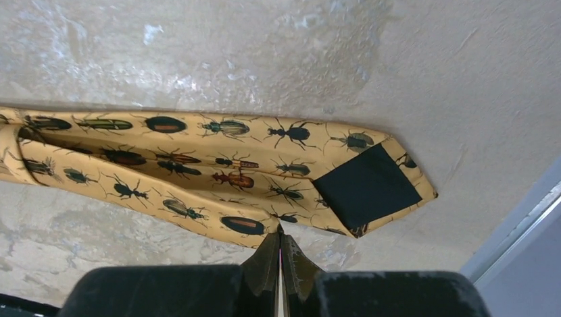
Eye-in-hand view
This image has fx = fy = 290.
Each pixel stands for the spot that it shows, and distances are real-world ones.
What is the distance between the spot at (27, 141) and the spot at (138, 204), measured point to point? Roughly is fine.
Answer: About 3 inches, straight-line.
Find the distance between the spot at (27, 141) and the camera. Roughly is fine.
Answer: Around 7 inches.
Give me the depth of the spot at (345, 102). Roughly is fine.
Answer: 6 inches.
